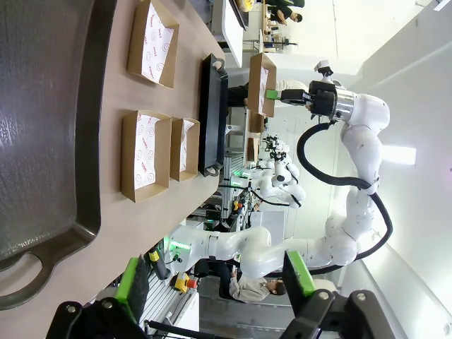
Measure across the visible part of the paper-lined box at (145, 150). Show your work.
True size ~ 15.7 cm
Edge pixels: (144, 199), (147, 111)
Size in pixels = sqrt((147 - 144)**2 + (199 - 111)**2) = 88 px
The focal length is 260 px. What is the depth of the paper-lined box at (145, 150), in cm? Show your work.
Depth = focal length * true size / size in pixels = 260 * 15.7 / 88 = 46.4 cm
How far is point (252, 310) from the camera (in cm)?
374.9
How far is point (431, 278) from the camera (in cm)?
169.4
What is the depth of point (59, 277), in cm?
25.4
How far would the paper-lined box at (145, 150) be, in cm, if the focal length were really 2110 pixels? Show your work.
Depth = focal length * true size / size in pixels = 2110 * 15.7 / 88 = 376.4 cm
